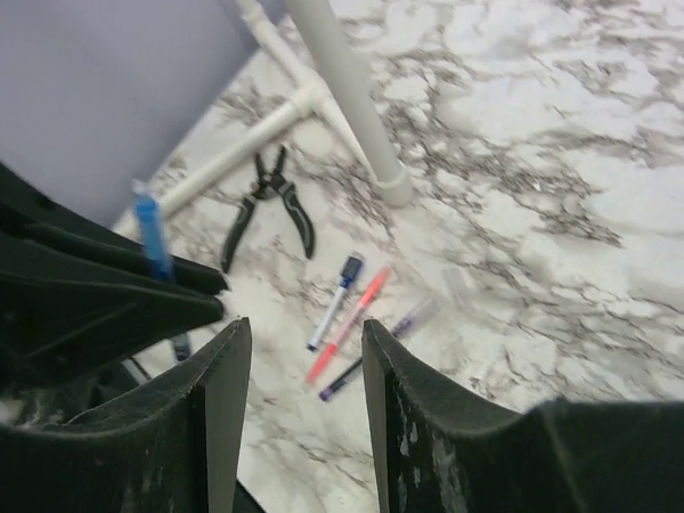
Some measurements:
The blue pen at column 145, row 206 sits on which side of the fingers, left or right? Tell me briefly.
My answer: left.
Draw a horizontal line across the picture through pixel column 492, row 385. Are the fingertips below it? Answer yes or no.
No.
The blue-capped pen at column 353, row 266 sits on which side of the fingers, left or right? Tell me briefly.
My answer: right.
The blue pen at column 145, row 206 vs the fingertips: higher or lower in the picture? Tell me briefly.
In the picture, the blue pen at column 145, row 206 appears higher than the fingertips.
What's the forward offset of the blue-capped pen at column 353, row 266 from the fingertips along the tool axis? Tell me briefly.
Close to 0.219 metres.
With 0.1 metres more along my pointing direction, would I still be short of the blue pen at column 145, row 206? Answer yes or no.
No
